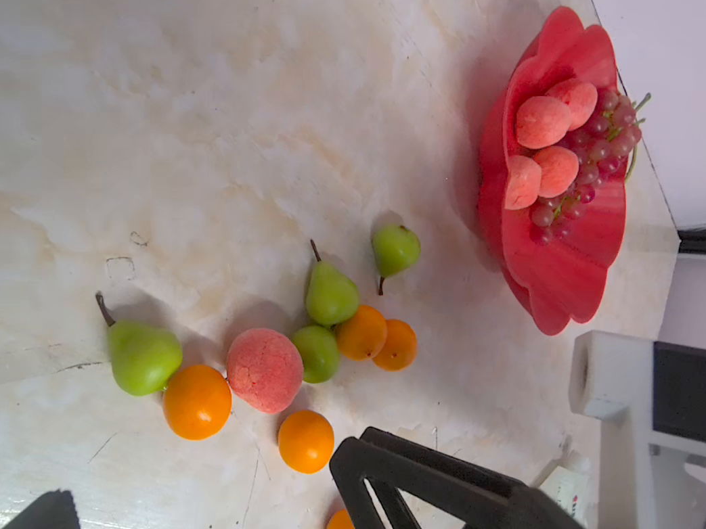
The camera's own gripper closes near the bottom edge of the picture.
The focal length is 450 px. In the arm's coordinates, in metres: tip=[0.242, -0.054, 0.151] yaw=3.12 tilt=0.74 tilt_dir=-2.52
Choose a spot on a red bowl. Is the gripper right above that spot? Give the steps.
Red bowl: pixel (553, 272)
Going straight down, the gripper lands at: (98, 365)
Offset right in the picture ≈ 0.416 m
Offset up in the picture ≈ 0.023 m
Picture right, in the arm's axes = (cos(yaw), sin(yaw)) = (cos(3.12), sin(3.12)) = (-1.000, 0.022)
Picture up, in the arm's axes = (-sin(yaw), cos(yaw)) = (-0.022, -1.000)
Move = offset right × picture right + offset up × picture up = 0.416 × (-1.000, 0.022) + 0.023 × (-0.022, -1.000) = (-0.417, -0.014) m
New position = tip + move = (0.242, -0.054) + (-0.417, -0.014) = (-0.175, -0.068) m
Length of the move = √((-0.417)² + (-0.014)²) = 0.417 m
Lined up (within 0.02 m)? 0.417 ≥ 0.02, so no
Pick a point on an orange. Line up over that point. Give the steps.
Orange: pixel (196, 396)
Going straight down, the gripper lands at: (98, 365)
Offset right in the picture ≈ 0.036 m
Offset up in the picture ≈ -0.014 m
Picture right, in the arm's axes = (cos(yaw), sin(yaw)) = (cos(3.12), sin(3.12)) = (-1.000, 0.022)
Picture up, in the arm's axes = (-sin(yaw), cos(yaw)) = (-0.022, -1.000)
Move = offset right × picture right + offset up × picture up = 0.036 × (-1.000, 0.022) + (-0.014) × (-0.022, -1.000) = (-0.036, 0.015) m
New position = tip + move = (0.242, -0.054) + (-0.036, 0.015) = (0.206, -0.039) m
Length of the move = √((-0.036)² + 0.015²) = 0.039 m
Lined up already (within 0.02 m)? 0.039 ≥ 0.02, so no
